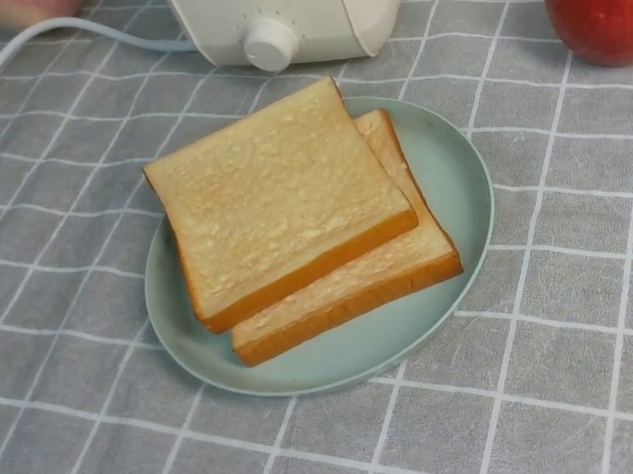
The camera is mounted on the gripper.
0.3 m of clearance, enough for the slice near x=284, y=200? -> Yes.
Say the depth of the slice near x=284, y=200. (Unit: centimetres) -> That's 38.7 cm.
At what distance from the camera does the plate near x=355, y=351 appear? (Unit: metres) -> Maybe 0.364 m.
